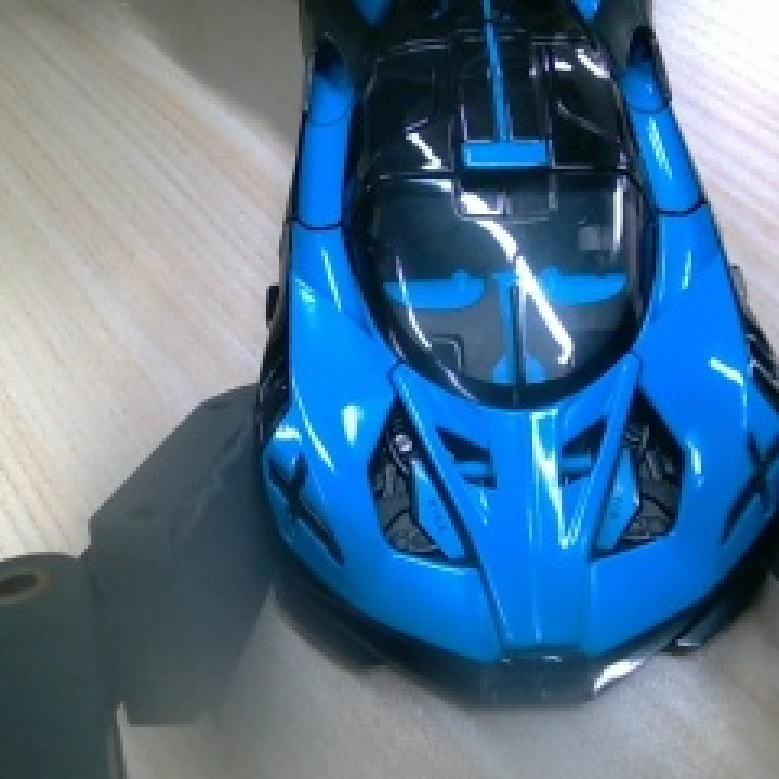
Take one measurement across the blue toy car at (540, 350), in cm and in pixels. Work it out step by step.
Physical span: about 5.8 cm
Edge pixels: (267, 350), (767, 350)
Span in the image = 767 - 267 = 500 px
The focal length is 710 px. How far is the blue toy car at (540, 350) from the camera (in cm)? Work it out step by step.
Distance from the camera = focal length * physical span / span in the image = 710 * 5.8 / 500 = 8.2 cm
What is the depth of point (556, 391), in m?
0.079
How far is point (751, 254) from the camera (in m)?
0.131
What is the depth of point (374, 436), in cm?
7.7
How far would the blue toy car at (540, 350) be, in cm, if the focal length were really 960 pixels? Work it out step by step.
Distance from the camera = focal length * physical span / span in the image = 960 * 5.8 / 500 = 11.1 cm
